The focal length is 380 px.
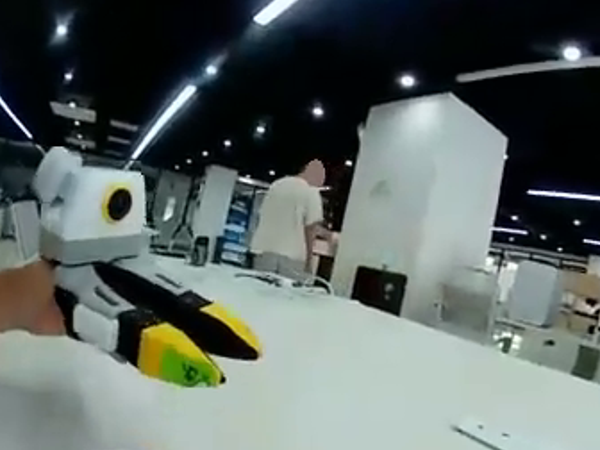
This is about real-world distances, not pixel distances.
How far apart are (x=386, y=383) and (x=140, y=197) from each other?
416mm

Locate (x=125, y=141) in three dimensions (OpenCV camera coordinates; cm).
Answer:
(-303.1, -151.3, 595.8)

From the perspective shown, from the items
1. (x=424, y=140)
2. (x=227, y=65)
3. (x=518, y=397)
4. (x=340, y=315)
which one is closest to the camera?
(x=518, y=397)

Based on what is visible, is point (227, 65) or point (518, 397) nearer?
point (518, 397)

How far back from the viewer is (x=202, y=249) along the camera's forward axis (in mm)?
1616

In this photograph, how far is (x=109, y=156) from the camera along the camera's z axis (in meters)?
5.881

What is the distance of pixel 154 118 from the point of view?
207.21 inches

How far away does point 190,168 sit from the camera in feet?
19.777

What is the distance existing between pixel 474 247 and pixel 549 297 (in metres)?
1.228

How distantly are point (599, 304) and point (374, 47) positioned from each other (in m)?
2.764

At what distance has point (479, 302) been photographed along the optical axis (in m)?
2.281

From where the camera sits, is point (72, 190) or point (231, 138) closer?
point (72, 190)

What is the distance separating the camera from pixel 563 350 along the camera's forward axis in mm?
1729

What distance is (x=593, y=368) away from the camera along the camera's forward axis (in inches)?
60.88

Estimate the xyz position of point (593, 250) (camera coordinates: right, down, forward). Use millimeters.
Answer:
(4715, 240, 4764)

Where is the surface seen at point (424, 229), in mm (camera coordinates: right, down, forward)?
(941, 22, 2773)

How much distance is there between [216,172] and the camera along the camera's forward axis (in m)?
5.775

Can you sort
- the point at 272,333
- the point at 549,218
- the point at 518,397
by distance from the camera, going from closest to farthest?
the point at 518,397 < the point at 272,333 < the point at 549,218

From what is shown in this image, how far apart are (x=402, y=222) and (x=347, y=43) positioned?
63.80 inches

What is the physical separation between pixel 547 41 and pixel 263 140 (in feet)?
13.619

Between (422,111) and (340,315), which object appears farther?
(422,111)

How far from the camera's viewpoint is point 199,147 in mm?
5926

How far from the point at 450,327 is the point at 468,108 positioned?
75.81 inches
